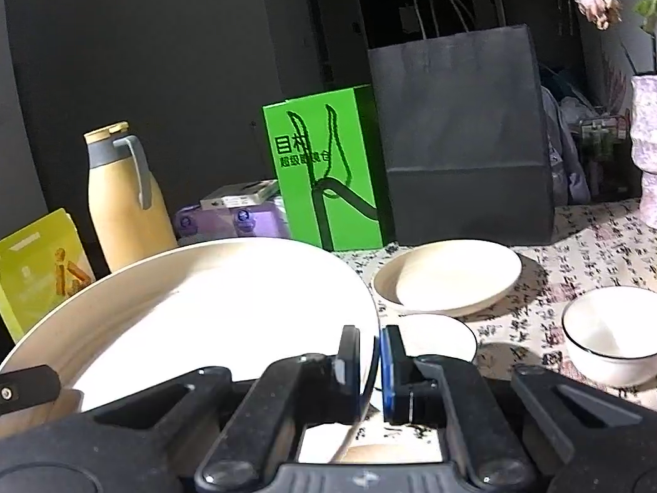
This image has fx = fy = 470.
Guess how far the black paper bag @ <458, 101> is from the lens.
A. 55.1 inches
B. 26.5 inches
B. 26.5 inches
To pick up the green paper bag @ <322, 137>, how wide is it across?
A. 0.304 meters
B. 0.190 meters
B. 0.190 meters
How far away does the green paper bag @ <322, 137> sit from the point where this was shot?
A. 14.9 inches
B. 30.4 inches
B. 30.4 inches
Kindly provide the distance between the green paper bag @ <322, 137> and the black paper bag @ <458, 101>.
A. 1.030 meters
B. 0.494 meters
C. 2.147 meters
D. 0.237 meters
D. 0.237 meters
